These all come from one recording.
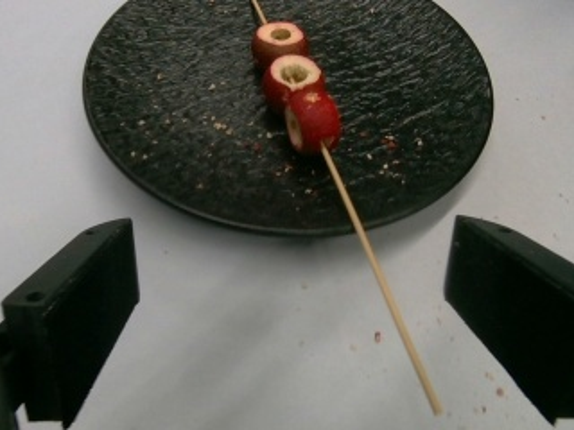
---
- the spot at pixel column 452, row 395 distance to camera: 5.9 inches
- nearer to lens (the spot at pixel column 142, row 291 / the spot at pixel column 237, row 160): The spot at pixel column 142, row 291
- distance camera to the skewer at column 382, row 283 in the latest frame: 6.5 inches
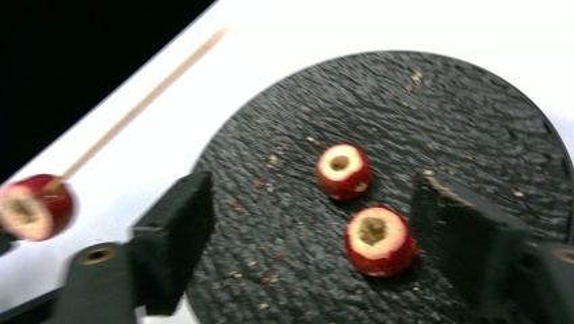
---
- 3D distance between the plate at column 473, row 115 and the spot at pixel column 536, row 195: 2.1 inches
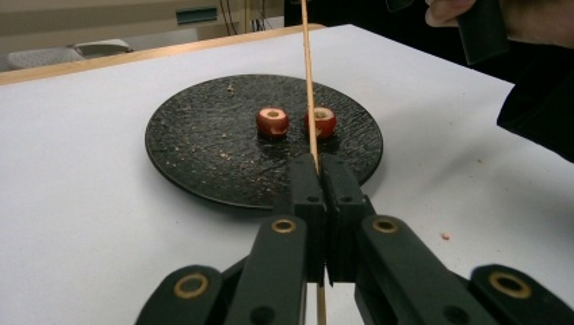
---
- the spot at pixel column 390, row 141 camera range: 11.9 inches
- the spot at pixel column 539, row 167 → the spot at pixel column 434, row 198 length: 5.3 inches
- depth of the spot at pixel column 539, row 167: 11.2 inches
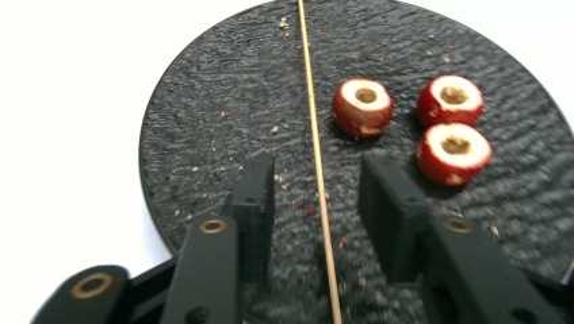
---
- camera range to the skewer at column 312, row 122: 6.2 inches
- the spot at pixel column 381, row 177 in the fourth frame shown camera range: 3.3 inches
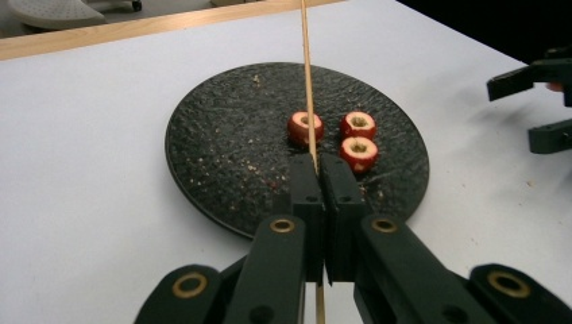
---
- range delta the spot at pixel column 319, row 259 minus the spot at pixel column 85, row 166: -5.4 inches
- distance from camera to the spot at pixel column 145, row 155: 9.1 inches
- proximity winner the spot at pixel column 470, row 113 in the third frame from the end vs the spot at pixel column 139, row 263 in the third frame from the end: The spot at pixel column 139, row 263 in the third frame from the end
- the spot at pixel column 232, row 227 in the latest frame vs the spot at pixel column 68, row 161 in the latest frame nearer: The spot at pixel column 232, row 227 in the latest frame
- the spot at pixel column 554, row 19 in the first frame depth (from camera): 11.2 inches
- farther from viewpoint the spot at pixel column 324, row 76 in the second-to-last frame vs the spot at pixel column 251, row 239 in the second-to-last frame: The spot at pixel column 324, row 76 in the second-to-last frame
